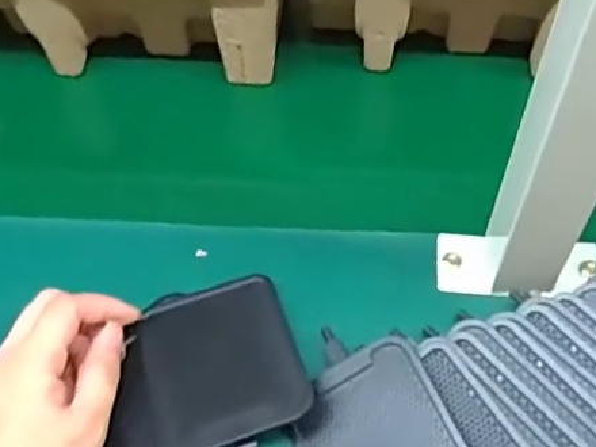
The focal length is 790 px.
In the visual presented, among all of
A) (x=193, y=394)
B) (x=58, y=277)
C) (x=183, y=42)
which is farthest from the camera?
(x=183, y=42)

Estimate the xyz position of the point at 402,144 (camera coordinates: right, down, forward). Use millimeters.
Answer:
(83, -63, 617)

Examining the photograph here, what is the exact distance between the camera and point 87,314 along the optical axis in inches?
16.62

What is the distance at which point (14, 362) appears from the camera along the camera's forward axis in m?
0.389

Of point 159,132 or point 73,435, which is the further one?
point 159,132

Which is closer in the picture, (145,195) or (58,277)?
(58,277)

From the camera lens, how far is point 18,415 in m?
0.374

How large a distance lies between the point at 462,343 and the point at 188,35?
30.5 centimetres

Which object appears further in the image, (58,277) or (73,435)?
(58,277)

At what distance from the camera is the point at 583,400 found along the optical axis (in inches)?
15.92

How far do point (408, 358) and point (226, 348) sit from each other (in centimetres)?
9.9

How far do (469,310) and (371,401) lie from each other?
0.085 metres

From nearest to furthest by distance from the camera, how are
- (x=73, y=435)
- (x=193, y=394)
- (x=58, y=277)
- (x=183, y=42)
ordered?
1. (x=73, y=435)
2. (x=193, y=394)
3. (x=58, y=277)
4. (x=183, y=42)

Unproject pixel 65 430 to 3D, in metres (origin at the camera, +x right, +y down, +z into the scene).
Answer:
(-0.107, 0.095, 0.382)

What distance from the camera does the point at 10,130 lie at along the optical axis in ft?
1.971

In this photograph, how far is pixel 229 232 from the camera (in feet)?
1.688

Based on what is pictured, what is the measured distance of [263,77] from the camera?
57.1 centimetres

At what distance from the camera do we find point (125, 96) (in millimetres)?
603

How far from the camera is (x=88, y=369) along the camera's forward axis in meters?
0.408

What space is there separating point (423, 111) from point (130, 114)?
22.4 cm

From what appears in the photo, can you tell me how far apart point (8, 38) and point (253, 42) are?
192 millimetres

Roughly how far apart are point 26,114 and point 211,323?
25.1cm

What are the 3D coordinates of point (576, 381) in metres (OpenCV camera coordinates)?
(0.146, 0.082, 0.410)
